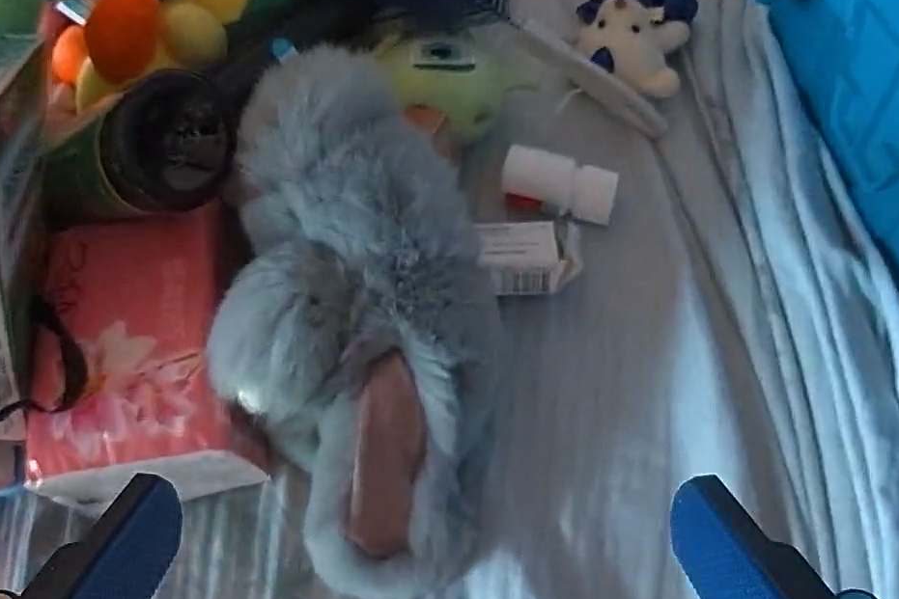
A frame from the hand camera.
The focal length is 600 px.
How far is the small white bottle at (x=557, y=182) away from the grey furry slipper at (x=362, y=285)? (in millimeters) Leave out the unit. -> 116
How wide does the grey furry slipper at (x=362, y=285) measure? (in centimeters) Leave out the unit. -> 8.9
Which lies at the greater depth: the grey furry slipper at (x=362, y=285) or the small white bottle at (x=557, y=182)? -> small white bottle
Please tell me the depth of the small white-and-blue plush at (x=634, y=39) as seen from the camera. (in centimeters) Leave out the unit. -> 26.9
